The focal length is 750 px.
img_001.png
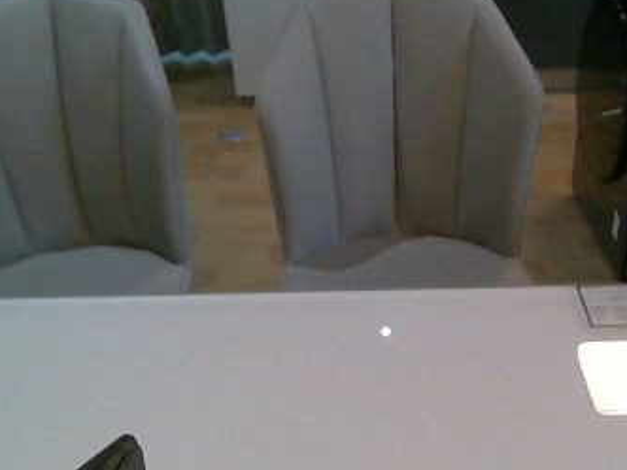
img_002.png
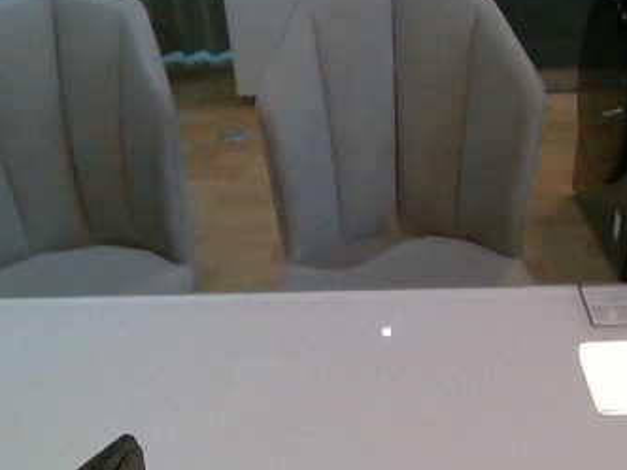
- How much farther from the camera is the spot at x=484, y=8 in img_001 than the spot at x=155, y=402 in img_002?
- 45.2 centimeters
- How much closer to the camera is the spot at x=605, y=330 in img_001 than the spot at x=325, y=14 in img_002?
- 44.9 centimeters
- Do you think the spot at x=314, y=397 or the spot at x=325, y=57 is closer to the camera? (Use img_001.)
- the spot at x=314, y=397
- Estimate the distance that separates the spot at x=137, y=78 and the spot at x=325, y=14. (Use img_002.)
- 30.7 centimeters
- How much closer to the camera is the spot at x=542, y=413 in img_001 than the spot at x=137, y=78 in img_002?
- 59.8 centimeters
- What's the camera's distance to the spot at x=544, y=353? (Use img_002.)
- 68.6 centimeters
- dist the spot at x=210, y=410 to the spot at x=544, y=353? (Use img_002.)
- 31.1 centimeters
